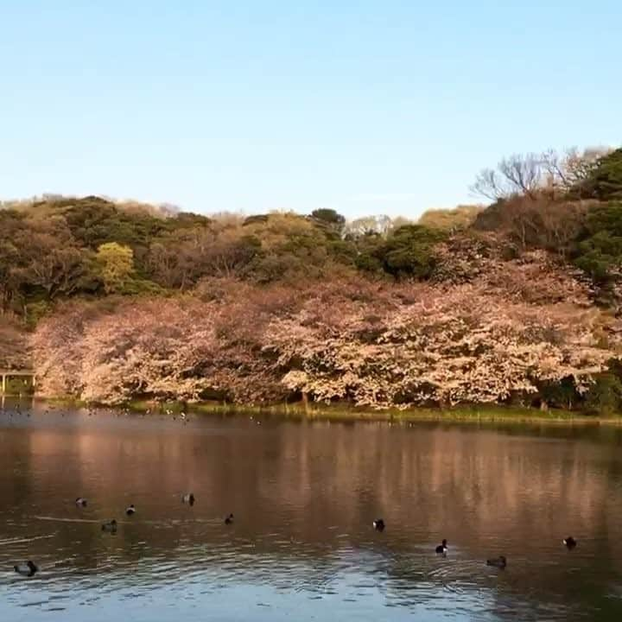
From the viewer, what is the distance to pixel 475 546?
16.6 m

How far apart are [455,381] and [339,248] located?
3252cm

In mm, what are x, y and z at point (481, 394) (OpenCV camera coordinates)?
(7002, 3421, 39438)

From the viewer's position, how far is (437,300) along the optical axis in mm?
41750

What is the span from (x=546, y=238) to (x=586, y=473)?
32619 mm

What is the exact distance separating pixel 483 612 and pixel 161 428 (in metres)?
23.1

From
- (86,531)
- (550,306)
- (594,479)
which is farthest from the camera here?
(550,306)

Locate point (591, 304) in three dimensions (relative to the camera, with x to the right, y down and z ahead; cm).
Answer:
(1381, -32, 4734)

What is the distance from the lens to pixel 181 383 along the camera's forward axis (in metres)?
44.2

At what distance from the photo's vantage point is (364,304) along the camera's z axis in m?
43.8

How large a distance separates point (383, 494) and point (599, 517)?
4.64 metres

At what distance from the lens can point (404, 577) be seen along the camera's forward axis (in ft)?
47.5

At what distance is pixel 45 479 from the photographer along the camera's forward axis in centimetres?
2231

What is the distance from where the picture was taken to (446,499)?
2102 centimetres

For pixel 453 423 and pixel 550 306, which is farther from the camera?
pixel 550 306

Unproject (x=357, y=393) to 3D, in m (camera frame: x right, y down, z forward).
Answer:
(1.99, 3.55, 41.38)

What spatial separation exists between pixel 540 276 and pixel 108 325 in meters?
21.7

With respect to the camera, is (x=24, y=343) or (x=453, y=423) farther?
(x=24, y=343)

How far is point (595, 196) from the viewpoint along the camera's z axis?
192 feet

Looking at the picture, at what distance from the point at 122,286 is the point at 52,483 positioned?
4479cm

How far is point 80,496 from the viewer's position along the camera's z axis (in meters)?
20.3

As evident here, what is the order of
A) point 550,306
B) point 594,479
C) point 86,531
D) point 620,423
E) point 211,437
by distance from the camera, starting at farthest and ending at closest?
point 550,306 → point 620,423 → point 211,437 → point 594,479 → point 86,531

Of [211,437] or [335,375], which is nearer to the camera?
[211,437]
